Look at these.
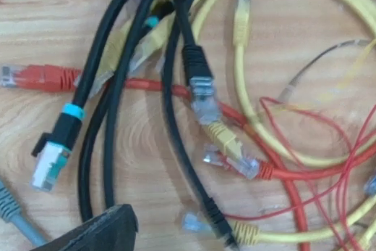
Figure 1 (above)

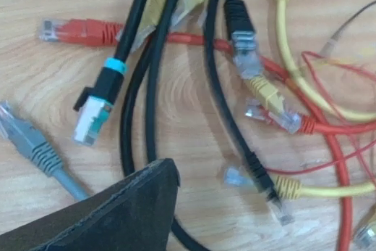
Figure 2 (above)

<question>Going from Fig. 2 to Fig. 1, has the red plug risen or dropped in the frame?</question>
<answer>Dropped</answer>
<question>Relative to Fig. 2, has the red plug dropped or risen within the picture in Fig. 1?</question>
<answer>Dropped</answer>
